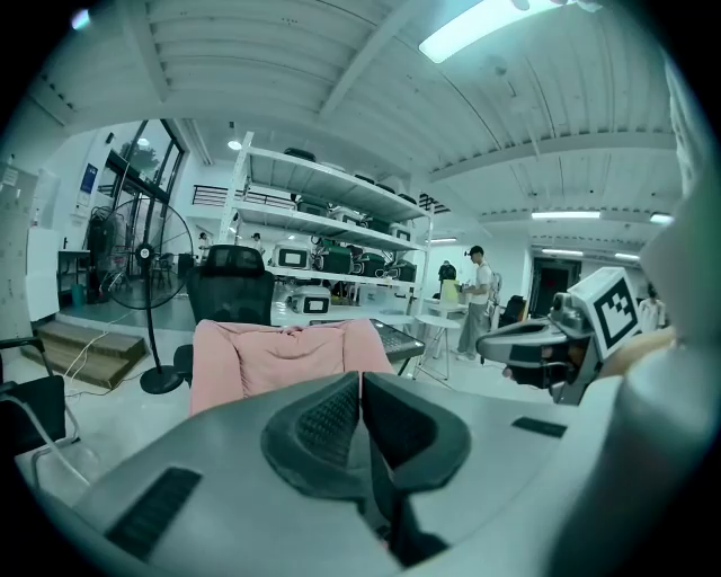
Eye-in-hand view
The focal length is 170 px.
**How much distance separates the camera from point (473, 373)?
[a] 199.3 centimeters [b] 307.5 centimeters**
a

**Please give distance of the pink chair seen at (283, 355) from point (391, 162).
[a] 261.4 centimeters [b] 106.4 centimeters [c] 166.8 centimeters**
a

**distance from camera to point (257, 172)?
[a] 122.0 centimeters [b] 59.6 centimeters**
a

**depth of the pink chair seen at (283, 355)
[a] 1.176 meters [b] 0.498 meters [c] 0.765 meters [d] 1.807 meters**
b

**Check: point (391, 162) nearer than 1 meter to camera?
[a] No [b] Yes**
a

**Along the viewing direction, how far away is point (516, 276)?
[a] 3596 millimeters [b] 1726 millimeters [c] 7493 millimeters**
a

